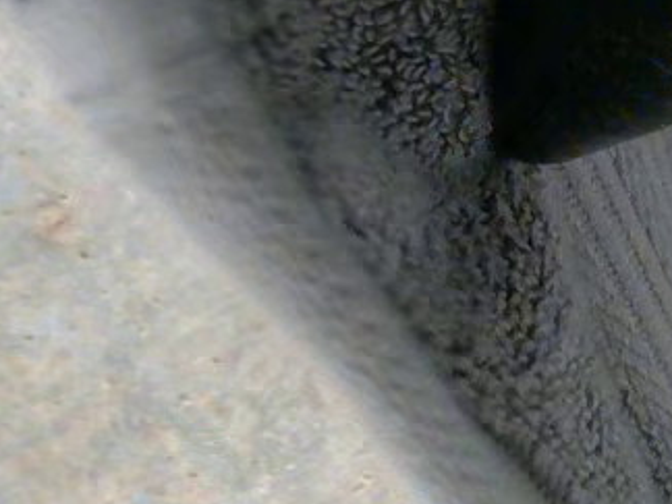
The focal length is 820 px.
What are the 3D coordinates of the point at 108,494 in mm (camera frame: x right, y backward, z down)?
(-151, -581, 163)

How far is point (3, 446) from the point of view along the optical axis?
572 mm

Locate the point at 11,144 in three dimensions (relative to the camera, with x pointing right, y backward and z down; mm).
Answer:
(-226, -596, -77)

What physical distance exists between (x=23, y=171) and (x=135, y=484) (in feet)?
0.759

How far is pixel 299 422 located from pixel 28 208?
244 mm

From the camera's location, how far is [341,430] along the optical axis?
2.028 ft

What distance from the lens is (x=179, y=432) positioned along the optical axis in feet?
1.952

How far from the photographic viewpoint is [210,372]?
60.4 centimetres

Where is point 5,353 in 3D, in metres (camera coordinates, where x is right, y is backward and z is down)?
(-0.220, -0.579, 0.067)

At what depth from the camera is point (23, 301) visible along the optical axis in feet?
1.922

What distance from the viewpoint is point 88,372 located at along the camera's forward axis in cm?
58.8

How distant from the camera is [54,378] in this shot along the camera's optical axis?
584mm

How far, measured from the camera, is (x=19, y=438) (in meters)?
0.575

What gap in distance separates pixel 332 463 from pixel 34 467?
201 millimetres

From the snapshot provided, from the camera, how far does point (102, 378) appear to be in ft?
1.935

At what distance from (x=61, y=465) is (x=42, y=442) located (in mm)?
20
